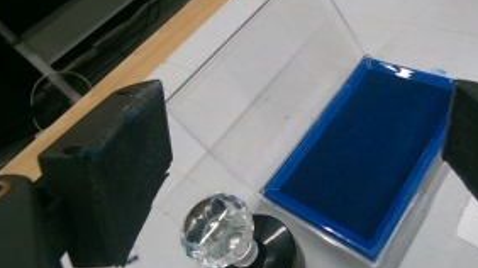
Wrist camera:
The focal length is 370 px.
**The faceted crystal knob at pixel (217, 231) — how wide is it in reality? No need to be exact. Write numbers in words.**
Three centimetres.

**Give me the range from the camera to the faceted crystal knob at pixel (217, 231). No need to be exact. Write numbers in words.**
Sixteen centimetres.

